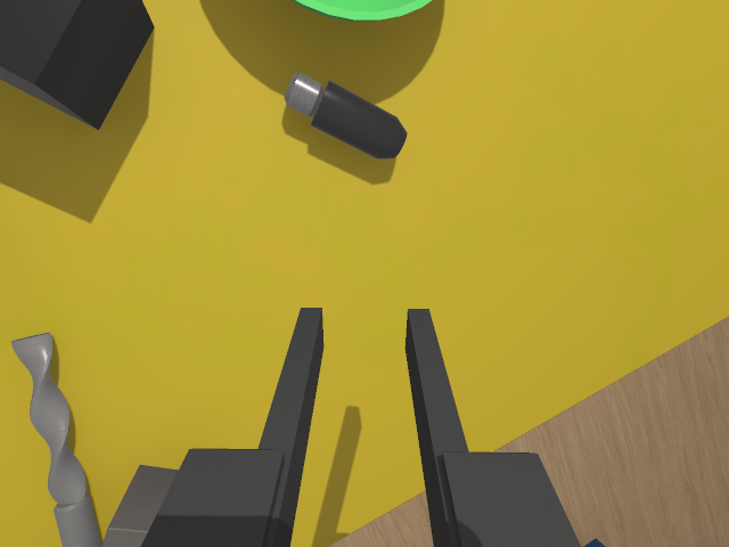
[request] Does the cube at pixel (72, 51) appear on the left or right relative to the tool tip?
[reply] Left.
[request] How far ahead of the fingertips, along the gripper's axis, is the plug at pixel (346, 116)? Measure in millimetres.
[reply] 70 mm.
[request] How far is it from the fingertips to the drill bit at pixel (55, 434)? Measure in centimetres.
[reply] 13.0 cm.
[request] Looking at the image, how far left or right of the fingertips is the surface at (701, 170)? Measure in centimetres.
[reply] Right: 20.8 cm.
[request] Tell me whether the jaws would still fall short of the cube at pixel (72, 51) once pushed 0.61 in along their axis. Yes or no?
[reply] Yes.
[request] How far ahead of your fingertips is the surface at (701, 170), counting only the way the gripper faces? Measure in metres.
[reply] 0.146 m.
